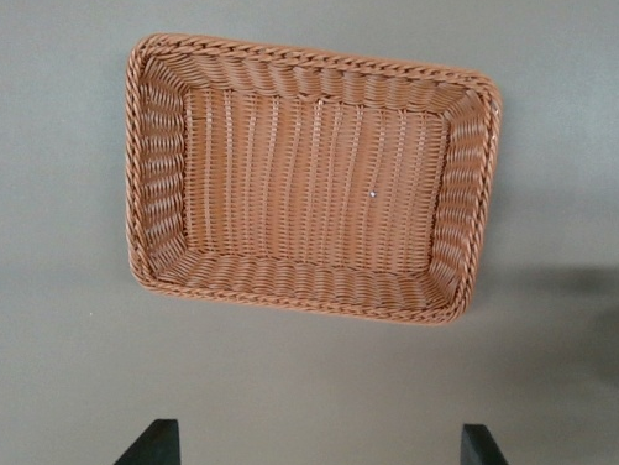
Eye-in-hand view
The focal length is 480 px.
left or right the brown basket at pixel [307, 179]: left
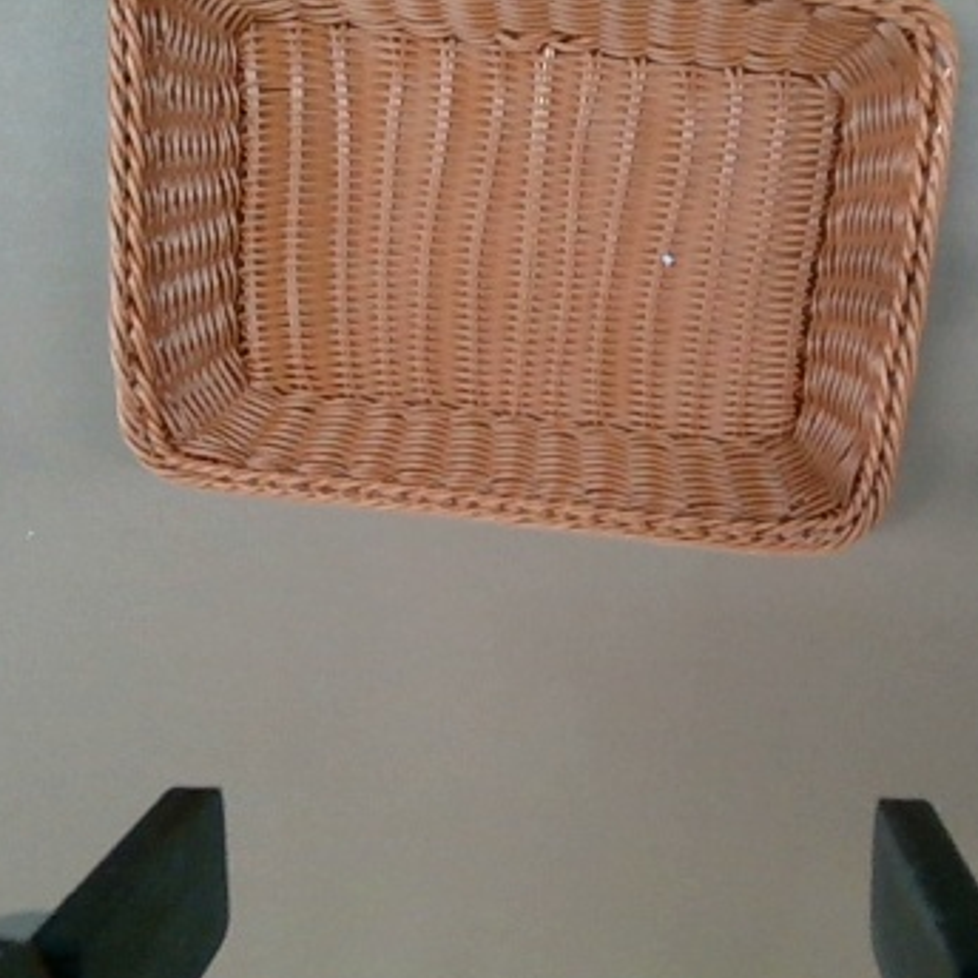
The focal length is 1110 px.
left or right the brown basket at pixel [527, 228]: left
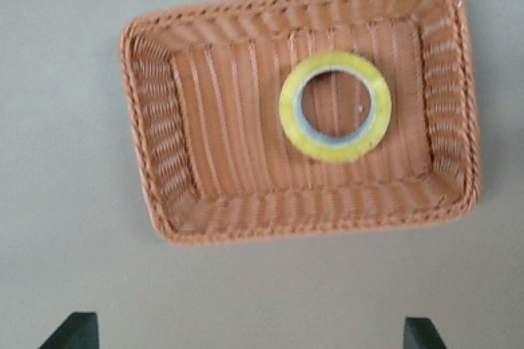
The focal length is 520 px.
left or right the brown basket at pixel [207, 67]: left
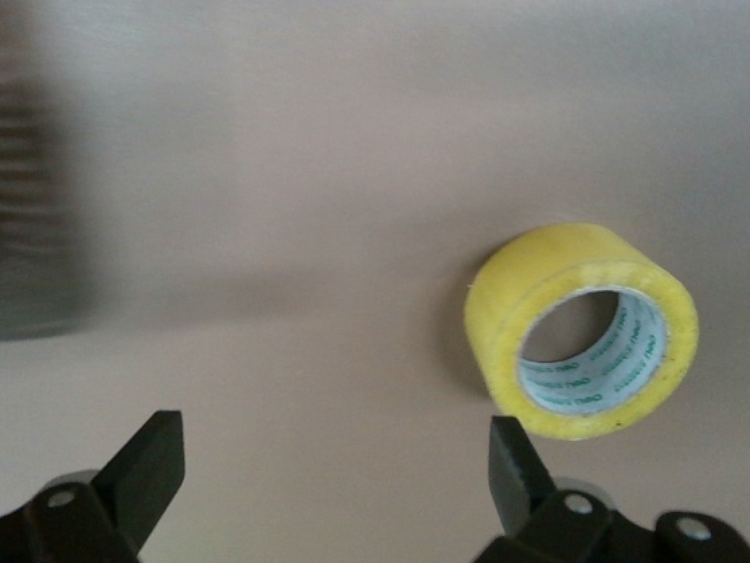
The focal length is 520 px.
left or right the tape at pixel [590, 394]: right
